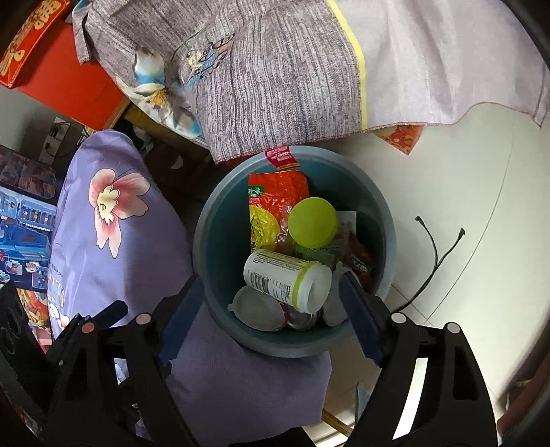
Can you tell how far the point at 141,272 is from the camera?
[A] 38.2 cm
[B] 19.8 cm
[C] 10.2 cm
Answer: [B]
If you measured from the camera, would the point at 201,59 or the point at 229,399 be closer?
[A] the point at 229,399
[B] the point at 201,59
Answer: [A]
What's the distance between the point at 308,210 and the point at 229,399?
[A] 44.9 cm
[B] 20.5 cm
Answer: [B]
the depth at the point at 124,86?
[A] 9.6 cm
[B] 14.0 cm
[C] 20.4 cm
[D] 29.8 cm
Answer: [D]
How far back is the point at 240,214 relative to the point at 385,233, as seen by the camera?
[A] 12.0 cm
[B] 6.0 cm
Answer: [A]
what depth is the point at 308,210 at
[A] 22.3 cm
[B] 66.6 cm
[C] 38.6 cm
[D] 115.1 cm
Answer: [A]
